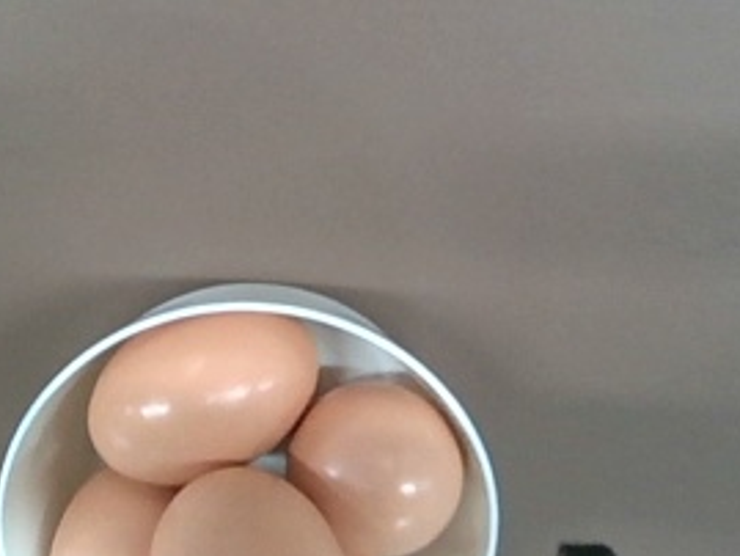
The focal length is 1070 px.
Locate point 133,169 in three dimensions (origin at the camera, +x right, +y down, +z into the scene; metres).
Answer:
(-0.061, -0.028, 0.270)

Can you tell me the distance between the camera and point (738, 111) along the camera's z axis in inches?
10.86

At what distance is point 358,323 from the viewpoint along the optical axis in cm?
26.1

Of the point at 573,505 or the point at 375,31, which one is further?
the point at 573,505

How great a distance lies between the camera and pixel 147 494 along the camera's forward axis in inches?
10.34

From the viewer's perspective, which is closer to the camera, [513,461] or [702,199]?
[702,199]

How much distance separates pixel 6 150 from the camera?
26.7 centimetres

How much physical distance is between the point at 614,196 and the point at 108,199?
0.433 ft

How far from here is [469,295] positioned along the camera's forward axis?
11.33 inches

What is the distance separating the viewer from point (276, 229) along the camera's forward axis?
0.913 feet

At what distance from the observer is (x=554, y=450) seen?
0.305 meters

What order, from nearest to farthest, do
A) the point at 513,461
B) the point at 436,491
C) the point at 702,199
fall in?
the point at 436,491 < the point at 702,199 < the point at 513,461

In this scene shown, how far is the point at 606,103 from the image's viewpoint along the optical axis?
27.3cm

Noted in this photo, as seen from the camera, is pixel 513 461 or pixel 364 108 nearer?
pixel 364 108

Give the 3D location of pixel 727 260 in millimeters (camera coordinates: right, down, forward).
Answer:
(95, -5, 289)

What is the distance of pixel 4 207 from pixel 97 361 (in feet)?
0.163

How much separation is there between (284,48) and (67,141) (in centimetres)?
6.1

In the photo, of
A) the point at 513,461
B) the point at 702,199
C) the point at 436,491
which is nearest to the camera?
the point at 436,491

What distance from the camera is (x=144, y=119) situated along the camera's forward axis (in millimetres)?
266

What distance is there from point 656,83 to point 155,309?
0.140 metres

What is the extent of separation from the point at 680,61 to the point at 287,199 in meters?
0.106

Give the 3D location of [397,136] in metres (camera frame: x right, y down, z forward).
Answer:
(0.007, -0.037, 0.272)

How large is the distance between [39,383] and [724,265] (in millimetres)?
187
